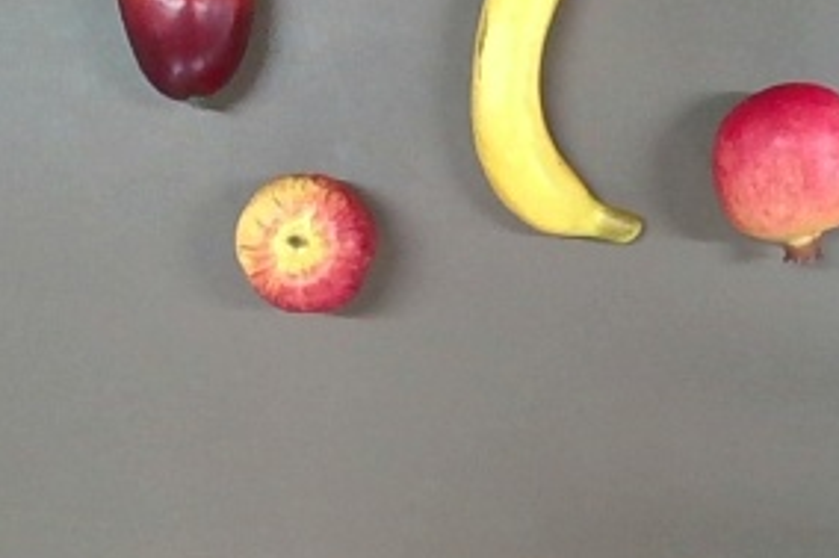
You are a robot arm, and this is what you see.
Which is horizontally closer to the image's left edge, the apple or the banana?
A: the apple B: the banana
A: the apple
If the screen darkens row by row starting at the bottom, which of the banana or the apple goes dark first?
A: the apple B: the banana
A: the apple
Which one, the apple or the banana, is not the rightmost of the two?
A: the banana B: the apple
B: the apple
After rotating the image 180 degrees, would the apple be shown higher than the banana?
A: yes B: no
A: yes
